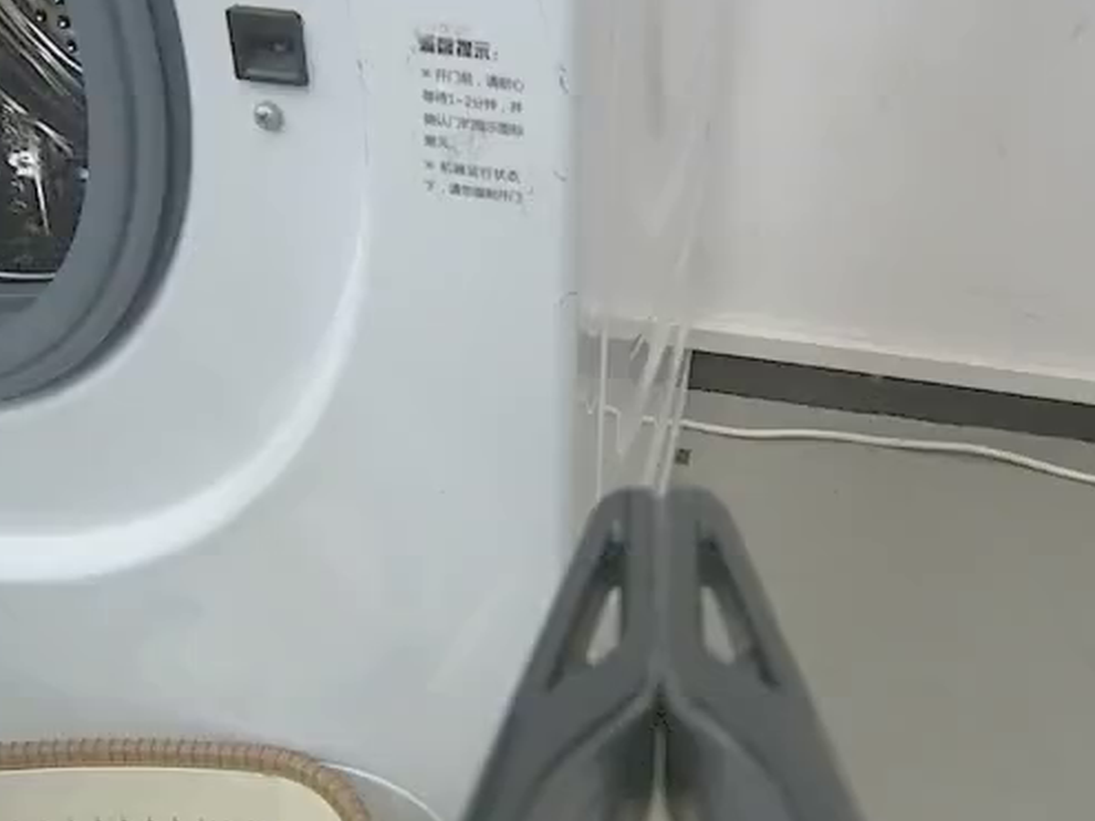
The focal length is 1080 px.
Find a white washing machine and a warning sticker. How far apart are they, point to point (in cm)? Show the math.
White washing machine: pixel (122, 403), depth: about 42.8 cm
Warning sticker: pixel (476, 98), depth: about 30.3 cm
Offset in the image plane: about 17.8 cm
Depth offset = 42.8 - 30.3 = 12.5 cm
Distance = sqrt(offset in the image plane^2 + depth offset^2) = sqrt(17.8^2 + 12.5^2) = 21.8 cm
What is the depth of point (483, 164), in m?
0.31
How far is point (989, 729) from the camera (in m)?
0.73
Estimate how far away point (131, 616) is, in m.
0.48
